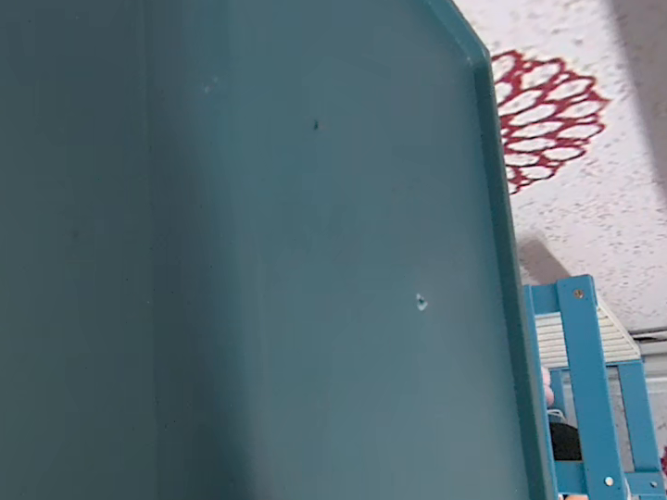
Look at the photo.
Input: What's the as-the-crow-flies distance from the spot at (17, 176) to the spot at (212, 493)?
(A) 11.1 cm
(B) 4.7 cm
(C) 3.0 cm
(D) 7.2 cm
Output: D
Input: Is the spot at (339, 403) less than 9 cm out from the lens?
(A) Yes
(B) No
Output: B
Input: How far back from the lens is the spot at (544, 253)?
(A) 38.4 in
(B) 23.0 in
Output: B
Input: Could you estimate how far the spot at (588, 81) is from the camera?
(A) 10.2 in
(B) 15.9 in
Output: B
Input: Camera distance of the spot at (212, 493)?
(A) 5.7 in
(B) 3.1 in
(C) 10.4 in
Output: B
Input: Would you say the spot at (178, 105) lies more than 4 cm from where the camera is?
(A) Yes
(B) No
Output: A
